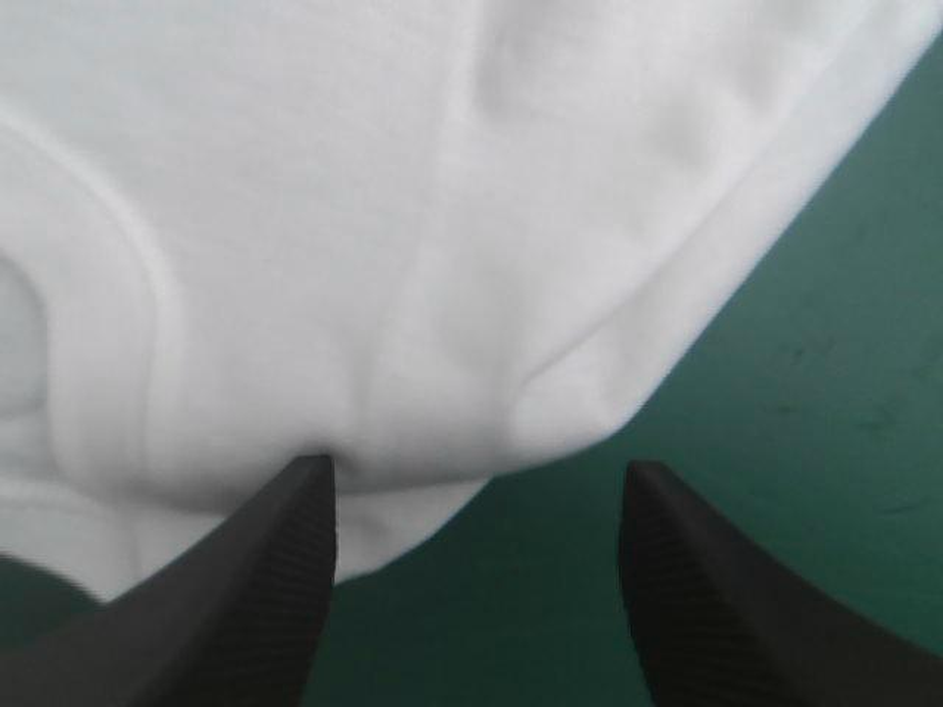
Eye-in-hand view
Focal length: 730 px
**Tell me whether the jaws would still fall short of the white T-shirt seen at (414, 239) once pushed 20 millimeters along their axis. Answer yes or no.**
Yes

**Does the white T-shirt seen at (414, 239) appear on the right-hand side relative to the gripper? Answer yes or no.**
No

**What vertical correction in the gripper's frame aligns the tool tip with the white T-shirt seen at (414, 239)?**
Up by 39 millimeters

